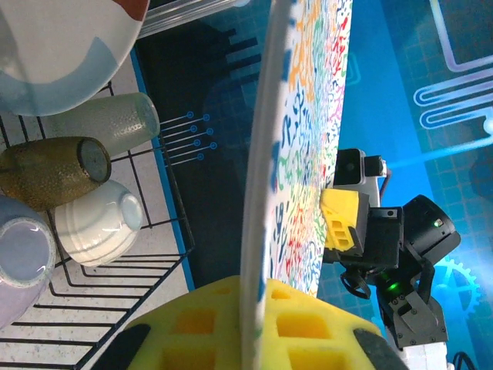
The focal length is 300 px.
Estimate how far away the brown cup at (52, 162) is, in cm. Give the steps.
Physical size ≈ 6.7 cm
Opposite edges: (48, 138), (60, 204)
Size in pixels = sqrt((60 - 48)^2 + (204 - 138)^2) = 67 px
Distance from the camera = focal length * physical size / size in pixels = 300 * 6.7 / 67 = 30.0 cm
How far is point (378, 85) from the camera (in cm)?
69.2
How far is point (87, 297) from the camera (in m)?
0.387
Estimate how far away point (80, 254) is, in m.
0.341
